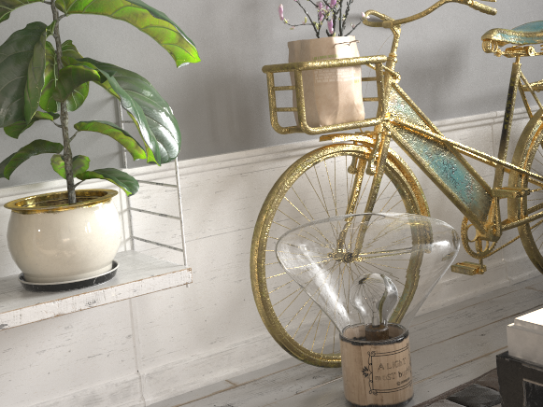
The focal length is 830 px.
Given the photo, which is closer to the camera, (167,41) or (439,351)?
(167,41)

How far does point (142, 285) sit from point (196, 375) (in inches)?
20.7

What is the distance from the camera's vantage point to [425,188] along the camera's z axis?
8.83 feet

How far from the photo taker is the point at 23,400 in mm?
1971

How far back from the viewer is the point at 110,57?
6.61 feet

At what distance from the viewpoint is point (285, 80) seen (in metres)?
2.33

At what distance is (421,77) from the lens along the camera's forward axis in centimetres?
265

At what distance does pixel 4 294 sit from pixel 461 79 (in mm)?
1671

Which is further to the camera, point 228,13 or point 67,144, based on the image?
point 228,13

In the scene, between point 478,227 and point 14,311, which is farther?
point 478,227

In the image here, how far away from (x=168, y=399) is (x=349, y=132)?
0.92 meters

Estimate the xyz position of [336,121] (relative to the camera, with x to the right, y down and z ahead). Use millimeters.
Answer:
(170, -213, 2151)

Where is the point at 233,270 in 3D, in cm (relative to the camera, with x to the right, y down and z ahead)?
(-10, 18, 228)

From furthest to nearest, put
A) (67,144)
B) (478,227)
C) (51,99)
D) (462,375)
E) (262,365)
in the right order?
(478,227)
(262,365)
(462,375)
(51,99)
(67,144)

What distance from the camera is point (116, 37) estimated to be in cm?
202

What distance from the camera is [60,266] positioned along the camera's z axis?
171 centimetres

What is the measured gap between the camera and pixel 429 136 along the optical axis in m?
2.41

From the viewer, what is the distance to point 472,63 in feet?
9.12

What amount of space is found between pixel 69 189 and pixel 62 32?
420 mm

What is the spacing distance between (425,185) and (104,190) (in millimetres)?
1205

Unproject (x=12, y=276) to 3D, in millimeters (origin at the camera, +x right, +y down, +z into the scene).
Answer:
(-593, 167, 1905)

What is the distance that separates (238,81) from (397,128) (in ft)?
1.54

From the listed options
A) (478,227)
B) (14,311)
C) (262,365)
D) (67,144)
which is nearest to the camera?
(14,311)
